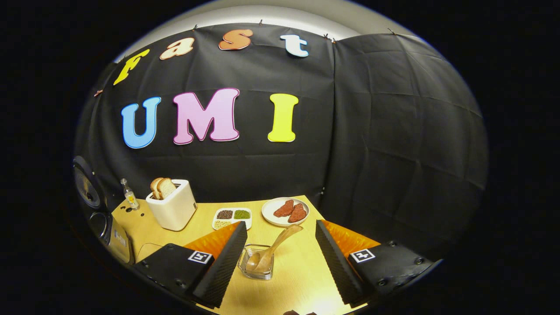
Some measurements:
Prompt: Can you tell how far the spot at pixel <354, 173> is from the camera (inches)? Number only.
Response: 30.5

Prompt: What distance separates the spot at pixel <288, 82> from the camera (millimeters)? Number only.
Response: 703

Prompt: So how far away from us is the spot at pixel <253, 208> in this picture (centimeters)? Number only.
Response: 59.4

